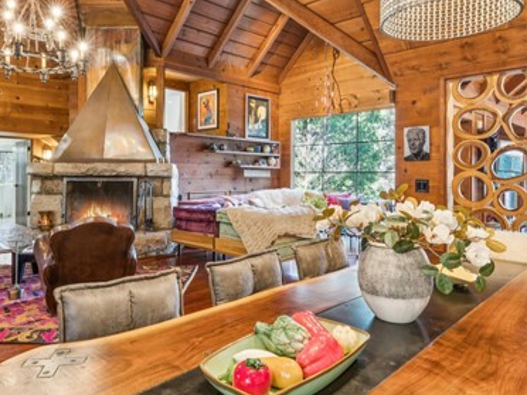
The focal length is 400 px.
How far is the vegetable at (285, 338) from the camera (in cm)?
110.7
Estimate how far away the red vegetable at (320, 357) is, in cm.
103.0
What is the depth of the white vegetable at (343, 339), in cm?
111.5
